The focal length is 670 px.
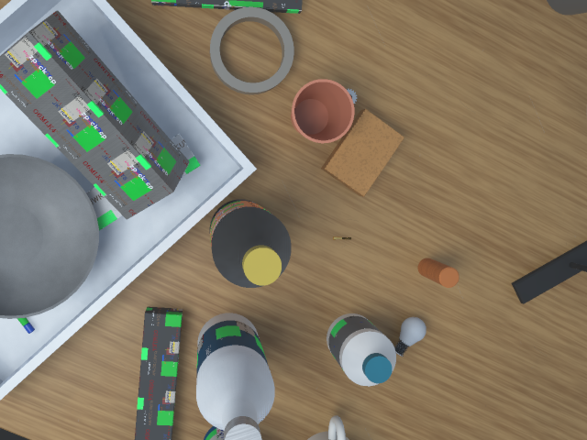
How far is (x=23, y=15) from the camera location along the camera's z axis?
2.360 feet

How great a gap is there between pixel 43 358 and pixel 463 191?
1.772 ft

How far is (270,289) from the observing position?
830mm

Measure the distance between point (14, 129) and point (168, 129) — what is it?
0.576 feet

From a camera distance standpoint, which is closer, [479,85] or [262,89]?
[262,89]

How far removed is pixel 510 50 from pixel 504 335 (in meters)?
0.37

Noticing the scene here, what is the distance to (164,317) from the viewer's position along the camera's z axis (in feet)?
2.56

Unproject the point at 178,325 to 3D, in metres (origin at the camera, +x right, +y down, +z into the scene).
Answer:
(-0.135, 0.124, 0.783)

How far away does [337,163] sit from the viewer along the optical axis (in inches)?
31.52

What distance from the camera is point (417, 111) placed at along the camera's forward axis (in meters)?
0.84

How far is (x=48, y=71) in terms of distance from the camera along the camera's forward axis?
0.62 meters

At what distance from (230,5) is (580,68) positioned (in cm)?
45.4

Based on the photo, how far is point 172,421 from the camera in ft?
2.60

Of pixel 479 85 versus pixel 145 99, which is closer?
pixel 145 99

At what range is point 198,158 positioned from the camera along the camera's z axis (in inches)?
31.58

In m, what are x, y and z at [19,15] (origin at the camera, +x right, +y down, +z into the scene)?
(-0.292, -0.219, 0.712)
